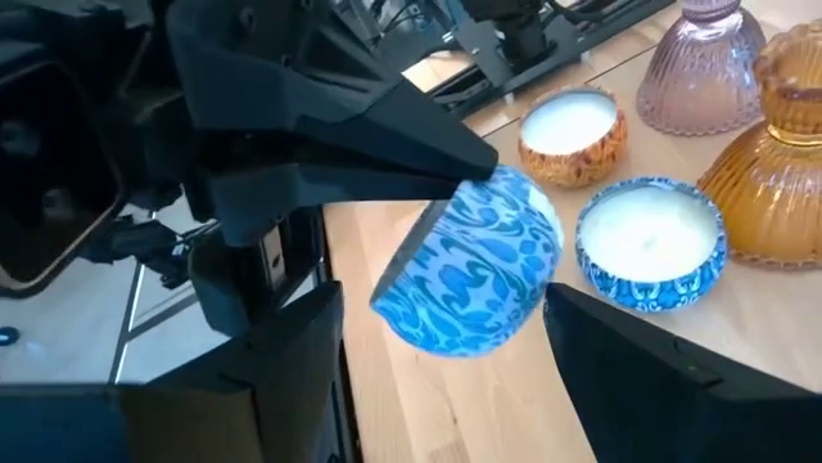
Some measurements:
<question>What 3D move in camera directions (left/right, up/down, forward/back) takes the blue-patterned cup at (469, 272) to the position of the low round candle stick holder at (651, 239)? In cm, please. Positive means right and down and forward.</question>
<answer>[+9.7, -0.5, +9.0]</answer>
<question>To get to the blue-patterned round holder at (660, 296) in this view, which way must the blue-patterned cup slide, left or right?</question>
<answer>right</answer>
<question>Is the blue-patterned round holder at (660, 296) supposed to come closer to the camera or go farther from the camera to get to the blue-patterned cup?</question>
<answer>closer</answer>
